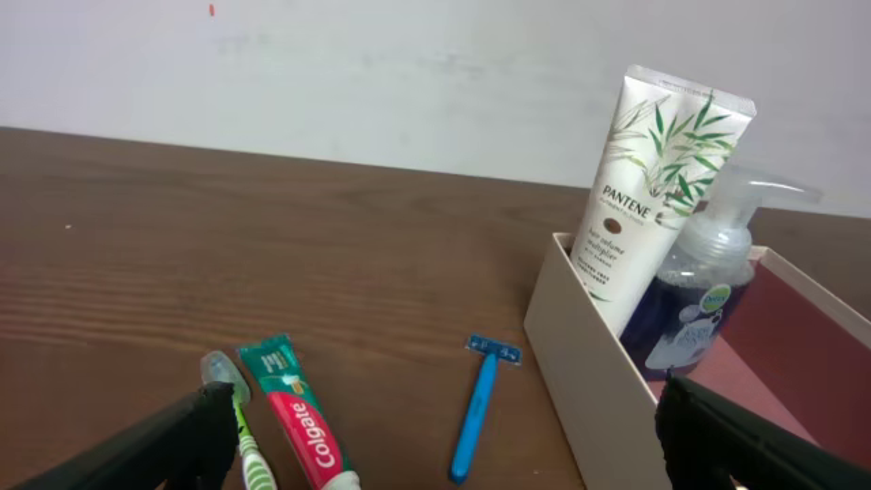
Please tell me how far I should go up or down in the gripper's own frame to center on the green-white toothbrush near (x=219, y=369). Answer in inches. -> 4.3 inches down.
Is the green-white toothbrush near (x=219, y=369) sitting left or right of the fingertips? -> Left.
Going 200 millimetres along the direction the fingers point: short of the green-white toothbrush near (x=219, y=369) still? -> No.
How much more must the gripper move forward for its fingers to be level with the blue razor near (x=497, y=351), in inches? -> 7.6 inches.
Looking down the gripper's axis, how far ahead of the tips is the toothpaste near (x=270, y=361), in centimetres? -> 15.2 centimetres.
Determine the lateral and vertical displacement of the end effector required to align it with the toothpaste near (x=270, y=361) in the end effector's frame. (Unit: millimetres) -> 109 millimetres to the left and 120 millimetres down.
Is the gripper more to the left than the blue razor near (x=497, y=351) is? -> Yes.
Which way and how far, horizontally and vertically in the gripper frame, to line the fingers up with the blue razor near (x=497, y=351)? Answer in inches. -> 1.7 inches to the right and 5.8 inches down.
